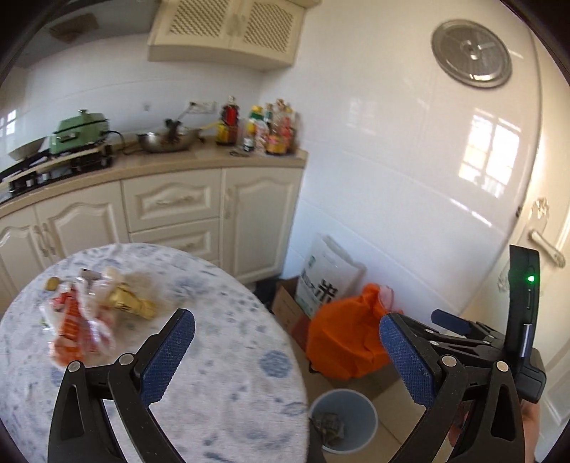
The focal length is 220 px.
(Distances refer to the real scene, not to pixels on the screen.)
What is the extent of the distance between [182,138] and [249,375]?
934 mm

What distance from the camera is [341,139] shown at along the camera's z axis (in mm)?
831

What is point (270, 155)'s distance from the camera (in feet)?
3.187

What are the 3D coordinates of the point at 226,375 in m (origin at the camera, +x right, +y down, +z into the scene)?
(-0.071, 0.144, 0.224)

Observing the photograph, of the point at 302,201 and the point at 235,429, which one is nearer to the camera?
the point at 235,429

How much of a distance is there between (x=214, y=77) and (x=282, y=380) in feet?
4.776

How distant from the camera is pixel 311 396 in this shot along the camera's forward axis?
0.826 metres

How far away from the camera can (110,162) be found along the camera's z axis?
25.15 inches

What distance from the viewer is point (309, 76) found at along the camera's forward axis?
0.856m

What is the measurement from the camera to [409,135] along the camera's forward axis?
23.55 inches

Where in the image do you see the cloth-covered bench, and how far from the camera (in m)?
(221, 356), 0.244 m

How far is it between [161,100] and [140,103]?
12.9cm

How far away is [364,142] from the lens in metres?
0.751

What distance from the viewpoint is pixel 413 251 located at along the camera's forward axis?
2.259ft

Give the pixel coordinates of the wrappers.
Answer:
(93,313)

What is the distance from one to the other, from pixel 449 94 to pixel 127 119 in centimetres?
145.2

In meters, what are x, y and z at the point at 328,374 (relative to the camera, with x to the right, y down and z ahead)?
(0.154, 0.467, 0.744)

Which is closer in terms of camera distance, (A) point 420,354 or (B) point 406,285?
(A) point 420,354

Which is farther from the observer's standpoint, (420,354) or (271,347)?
(271,347)
